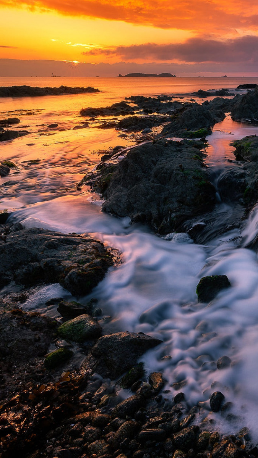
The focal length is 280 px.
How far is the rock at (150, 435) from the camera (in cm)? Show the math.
Edge pixels: (137, 437), (165, 433)
Physical size ≈ 28.5 cm
Apparent size = √((165 - 137)² + (437 - 433)²) = 28 px
Distance = focal length × physical size / apparent size = 280 × 28.5 / 28 = 285.0 cm
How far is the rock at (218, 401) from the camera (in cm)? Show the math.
Edge pixels: (220, 391), (212, 411)
Physical size ≈ 23.4 cm
Apparent size = √((220 - 212)² + (411 - 391)²) = 22 px
Distance = focal length × physical size / apparent size = 280 × 23.4 / 22 = 297.8 cm
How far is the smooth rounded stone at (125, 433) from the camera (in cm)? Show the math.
Edge pixels: (134, 421), (116, 443)
Physical size ≈ 30.1 cm
Apparent size = √((134 - 116)² + (443 - 421)²) = 28 px
Distance = focal length × physical size / apparent size = 280 × 30.1 / 28 = 301.0 cm
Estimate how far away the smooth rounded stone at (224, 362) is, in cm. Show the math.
Edge pixels: (216, 362), (231, 362)
Physical size ≈ 19.4 cm
Apparent size = 231 - 216 = 15 px
Distance = focal length × physical size / apparent size = 280 × 19.4 / 15 = 362.1 cm
